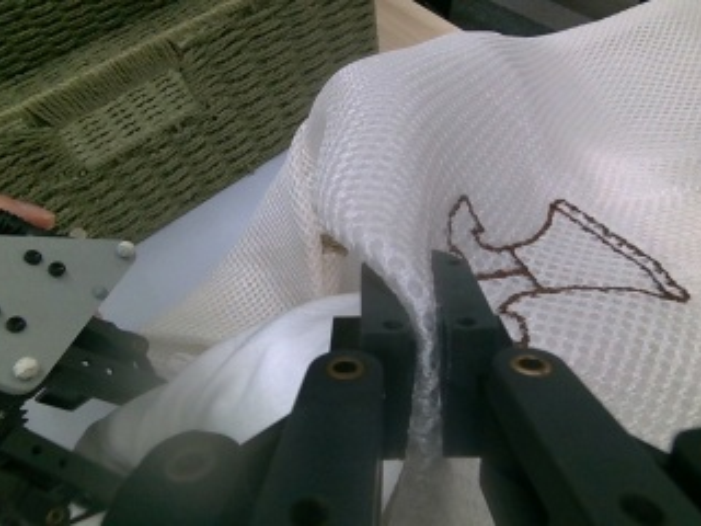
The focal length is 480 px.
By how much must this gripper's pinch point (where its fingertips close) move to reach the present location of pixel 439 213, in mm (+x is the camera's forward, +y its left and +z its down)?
(51, -17, -23)

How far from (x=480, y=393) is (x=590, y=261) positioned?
12.8 cm

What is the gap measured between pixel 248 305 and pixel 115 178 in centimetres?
13.8

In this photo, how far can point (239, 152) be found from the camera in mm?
358

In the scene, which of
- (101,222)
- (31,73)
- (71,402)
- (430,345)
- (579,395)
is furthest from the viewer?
(31,73)

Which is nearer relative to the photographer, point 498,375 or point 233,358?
point 498,375

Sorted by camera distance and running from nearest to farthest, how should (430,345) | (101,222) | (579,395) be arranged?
(579,395)
(430,345)
(101,222)

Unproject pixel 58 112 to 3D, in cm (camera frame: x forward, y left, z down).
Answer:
(26.7, 16.0, -8.3)

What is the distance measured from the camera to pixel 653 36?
22.1 cm

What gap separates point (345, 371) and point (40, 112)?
0.883 ft

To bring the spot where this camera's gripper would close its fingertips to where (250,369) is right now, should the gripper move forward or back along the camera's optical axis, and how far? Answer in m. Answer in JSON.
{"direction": "forward", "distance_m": 0.049}

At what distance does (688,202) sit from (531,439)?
0.628ft

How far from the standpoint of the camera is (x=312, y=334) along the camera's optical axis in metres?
0.156

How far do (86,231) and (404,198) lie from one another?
27.4 cm

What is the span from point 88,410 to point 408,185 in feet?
0.833

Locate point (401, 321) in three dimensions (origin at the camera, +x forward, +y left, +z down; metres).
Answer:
(0.086, -0.009, 0.010)

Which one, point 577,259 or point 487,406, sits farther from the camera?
point 577,259

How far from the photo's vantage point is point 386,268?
96 millimetres

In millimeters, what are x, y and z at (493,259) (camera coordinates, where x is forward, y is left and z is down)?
(180, -55, -1)

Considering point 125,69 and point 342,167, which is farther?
point 125,69

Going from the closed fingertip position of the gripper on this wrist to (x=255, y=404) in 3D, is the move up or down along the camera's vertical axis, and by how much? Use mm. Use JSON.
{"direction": "down", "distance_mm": 37}

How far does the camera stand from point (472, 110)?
0.596 ft

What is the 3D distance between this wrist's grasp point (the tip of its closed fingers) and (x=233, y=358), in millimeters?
84

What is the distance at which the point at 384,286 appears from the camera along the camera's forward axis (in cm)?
9.9

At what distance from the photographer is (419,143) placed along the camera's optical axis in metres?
0.158

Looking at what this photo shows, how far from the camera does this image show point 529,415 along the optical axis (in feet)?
0.197

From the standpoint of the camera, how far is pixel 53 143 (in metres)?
0.277
